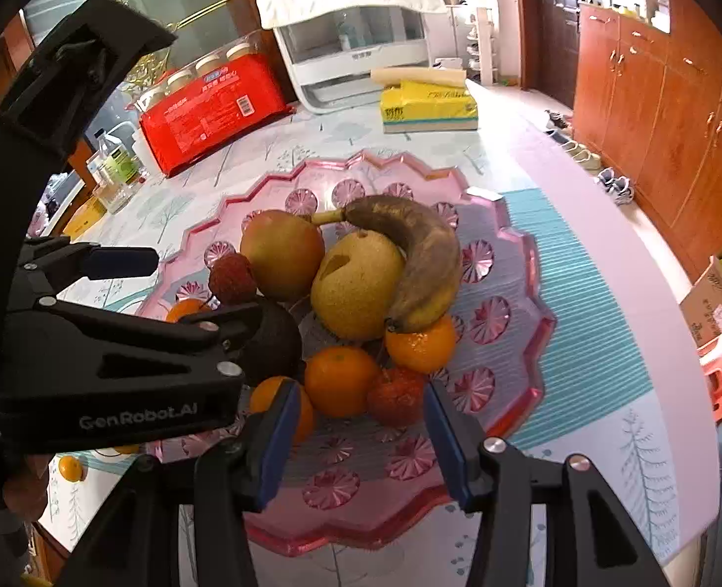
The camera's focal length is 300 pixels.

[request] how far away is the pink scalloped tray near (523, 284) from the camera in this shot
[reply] 14.3 centimeters
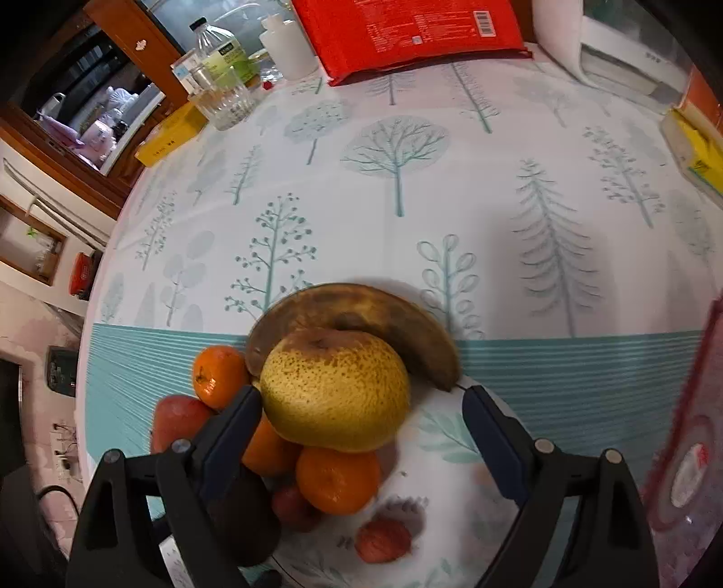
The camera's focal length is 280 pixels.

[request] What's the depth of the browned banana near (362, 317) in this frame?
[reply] 14.1 centimeters
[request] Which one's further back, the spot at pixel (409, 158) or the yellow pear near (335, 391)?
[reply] The spot at pixel (409, 158)
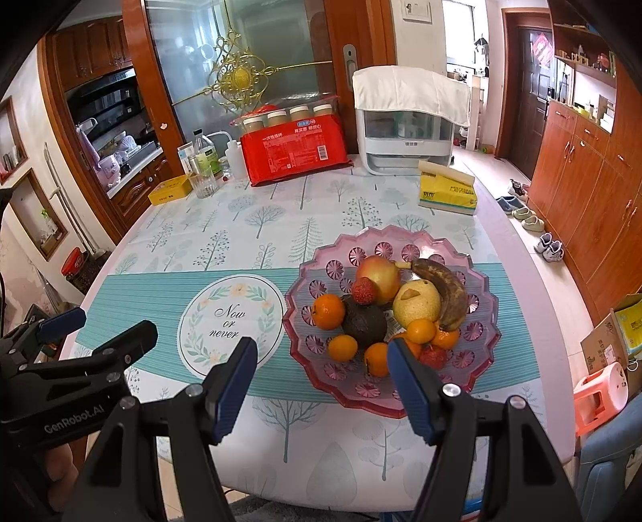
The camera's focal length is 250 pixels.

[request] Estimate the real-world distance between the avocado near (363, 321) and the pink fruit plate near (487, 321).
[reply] 16.1 centimeters
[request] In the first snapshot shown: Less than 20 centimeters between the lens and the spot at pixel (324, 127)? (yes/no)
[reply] No
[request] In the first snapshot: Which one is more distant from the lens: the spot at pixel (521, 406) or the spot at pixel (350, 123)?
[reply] The spot at pixel (350, 123)
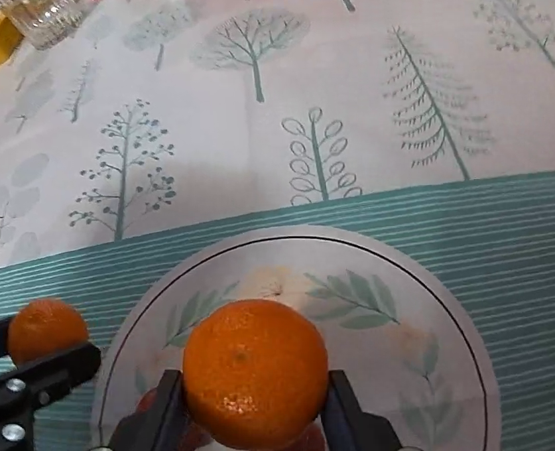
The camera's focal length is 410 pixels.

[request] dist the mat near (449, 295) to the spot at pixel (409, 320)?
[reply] 2.3 centimeters
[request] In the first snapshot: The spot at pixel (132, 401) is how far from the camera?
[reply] 5.7 centimeters
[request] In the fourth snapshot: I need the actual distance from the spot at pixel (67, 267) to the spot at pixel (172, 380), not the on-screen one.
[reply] 16.7 centimeters
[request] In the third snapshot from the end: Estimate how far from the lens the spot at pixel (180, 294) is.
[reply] 23.0 centimeters
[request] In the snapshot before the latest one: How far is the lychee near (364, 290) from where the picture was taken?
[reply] 28.3 centimeters
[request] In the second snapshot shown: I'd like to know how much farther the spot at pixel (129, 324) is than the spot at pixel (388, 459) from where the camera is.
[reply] 10.9 centimeters
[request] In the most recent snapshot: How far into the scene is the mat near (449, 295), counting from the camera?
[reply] 17.7 centimeters
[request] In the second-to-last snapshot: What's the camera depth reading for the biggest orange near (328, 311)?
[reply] 28.5 centimeters
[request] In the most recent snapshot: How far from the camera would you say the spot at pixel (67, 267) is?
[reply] 23.5 centimeters
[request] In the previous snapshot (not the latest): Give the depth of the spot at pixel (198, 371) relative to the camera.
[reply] 32.0 centimeters
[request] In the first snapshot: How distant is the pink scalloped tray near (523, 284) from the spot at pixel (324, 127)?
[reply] 42.9 centimeters
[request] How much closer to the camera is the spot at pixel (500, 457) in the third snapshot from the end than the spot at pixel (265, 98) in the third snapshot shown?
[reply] 55.4 centimeters
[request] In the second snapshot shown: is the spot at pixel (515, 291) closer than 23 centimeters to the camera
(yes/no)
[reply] Yes
